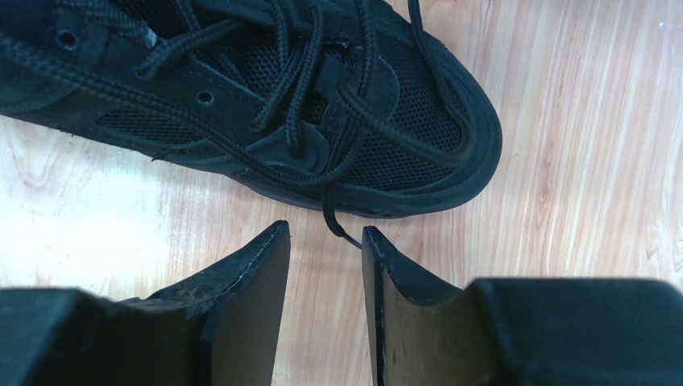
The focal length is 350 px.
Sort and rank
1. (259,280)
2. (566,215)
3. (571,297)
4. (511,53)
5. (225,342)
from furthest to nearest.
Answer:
(566,215)
(511,53)
(259,280)
(225,342)
(571,297)

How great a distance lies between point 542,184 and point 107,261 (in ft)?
0.819

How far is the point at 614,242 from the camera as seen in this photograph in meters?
0.227

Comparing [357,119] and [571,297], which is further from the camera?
[357,119]

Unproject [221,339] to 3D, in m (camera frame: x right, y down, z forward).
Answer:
(-0.022, 0.027, 0.063)

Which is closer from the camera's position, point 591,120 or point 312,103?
point 312,103

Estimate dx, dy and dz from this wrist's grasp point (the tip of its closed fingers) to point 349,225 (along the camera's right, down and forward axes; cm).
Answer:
(1.3, 0.1, 4.4)

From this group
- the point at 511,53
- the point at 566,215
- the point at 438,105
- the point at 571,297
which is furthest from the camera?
the point at 566,215

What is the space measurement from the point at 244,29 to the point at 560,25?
0.196 meters

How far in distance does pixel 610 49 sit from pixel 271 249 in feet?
0.776

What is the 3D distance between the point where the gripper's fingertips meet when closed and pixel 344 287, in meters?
0.062

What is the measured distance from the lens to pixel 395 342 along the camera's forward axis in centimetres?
5.6

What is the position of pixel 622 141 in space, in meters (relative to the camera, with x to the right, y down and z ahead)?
(0.183, -0.032, 0.219)

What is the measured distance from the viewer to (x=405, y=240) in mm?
201

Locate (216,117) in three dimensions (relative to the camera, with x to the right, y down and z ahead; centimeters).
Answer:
(-3.4, -2.0, 9.5)

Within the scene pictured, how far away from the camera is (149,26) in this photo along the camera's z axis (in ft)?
0.267

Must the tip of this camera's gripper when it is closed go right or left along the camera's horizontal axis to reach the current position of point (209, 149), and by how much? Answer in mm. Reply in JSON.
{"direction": "left", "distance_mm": 34}

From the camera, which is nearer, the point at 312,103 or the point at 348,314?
the point at 312,103

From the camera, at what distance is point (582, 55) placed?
207 millimetres

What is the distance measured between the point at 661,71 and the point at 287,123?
0.256 m

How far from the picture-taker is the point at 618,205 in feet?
0.736

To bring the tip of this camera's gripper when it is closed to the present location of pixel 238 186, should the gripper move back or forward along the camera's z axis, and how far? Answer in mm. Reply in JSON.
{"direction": "forward", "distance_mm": 31}

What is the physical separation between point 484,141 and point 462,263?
0.325 feet

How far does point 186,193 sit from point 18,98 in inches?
4.13

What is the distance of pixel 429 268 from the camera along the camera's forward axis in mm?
206

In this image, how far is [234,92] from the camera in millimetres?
93

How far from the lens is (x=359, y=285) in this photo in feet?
0.654
